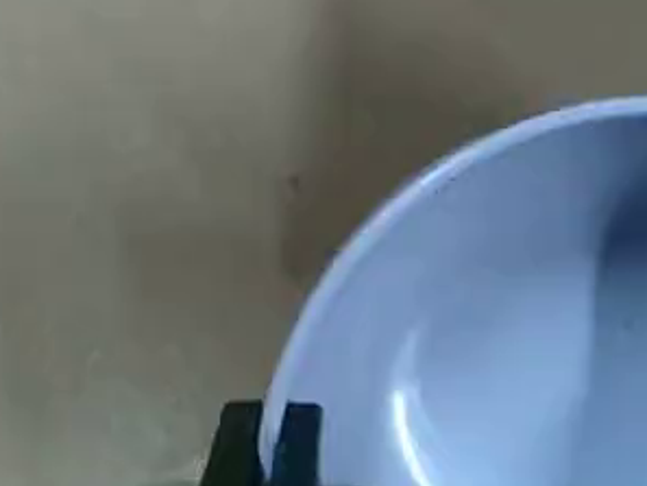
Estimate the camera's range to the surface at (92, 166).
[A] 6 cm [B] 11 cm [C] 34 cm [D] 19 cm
[D]
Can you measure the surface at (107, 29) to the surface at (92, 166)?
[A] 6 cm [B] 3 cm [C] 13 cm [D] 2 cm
[B]
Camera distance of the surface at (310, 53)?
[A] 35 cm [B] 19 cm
[B]
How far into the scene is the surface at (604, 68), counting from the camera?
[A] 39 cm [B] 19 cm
[B]
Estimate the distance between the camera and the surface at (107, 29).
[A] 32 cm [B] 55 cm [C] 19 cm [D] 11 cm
[C]
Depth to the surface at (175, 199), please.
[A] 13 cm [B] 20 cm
[B]
